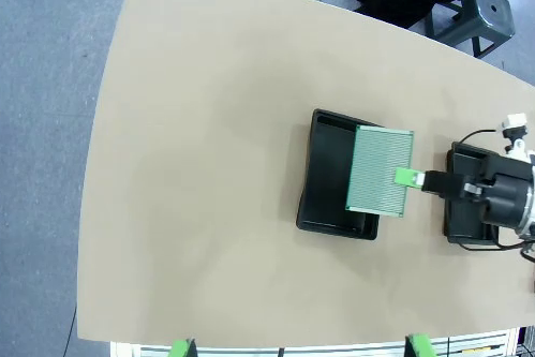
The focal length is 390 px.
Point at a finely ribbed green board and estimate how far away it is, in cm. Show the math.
Location: (383, 150)
Endpoints: (374, 214), (386, 129)
Apparent span = sqrt((386 - 374)**2 + (214 - 129)**2) = 86 px
Physical span ~ 11.9 cm
Depth = focal length * physical span / apparent span = 390 * 11.9 / 86 = 54.0 cm
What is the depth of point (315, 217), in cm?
61.3
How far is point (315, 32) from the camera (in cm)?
60.8
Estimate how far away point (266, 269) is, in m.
0.59
